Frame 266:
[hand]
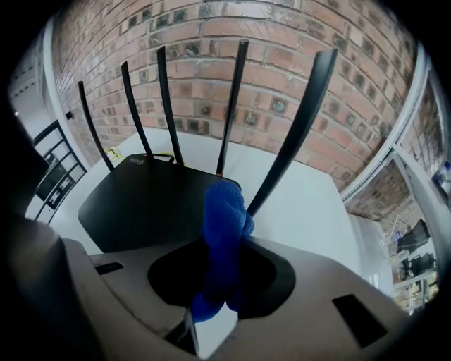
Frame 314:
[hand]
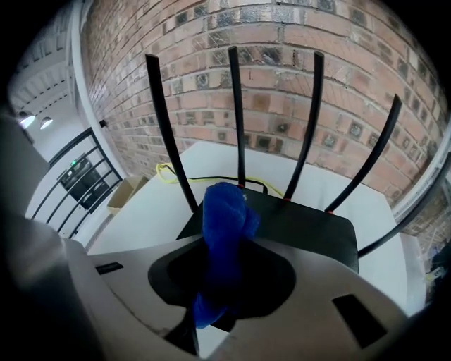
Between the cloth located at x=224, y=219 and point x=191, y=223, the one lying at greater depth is point x=191, y=223.
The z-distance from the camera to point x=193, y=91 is 0.286 metres.
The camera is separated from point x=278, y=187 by 0.234 metres.
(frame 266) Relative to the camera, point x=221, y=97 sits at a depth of 0.265 metres.
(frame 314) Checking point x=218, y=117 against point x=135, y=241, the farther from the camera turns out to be point x=218, y=117.
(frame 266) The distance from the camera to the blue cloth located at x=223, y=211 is 0.095 metres.
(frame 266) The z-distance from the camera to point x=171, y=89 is 0.261 metres.
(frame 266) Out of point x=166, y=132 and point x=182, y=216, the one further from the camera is point x=166, y=132.
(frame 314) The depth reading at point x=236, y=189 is 0.112 metres.
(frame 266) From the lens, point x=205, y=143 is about 0.336 metres away.
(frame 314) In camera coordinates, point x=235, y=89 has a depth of 0.097 metres.
